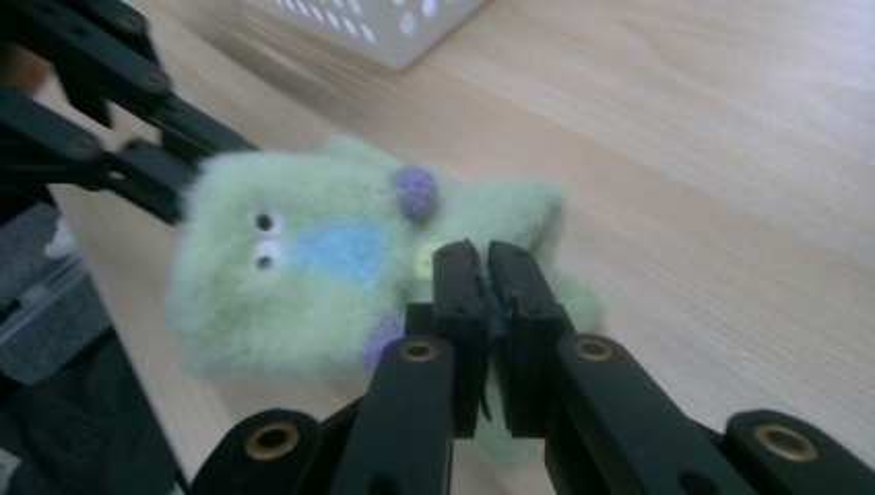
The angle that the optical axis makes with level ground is 55 degrees.
